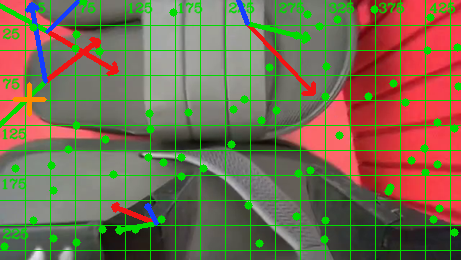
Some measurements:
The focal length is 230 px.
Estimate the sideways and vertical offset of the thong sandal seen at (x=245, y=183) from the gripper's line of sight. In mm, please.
You'd go 2 millimetres left and 21 millimetres down.
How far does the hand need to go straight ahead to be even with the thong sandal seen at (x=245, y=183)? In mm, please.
Something like 23 millimetres.
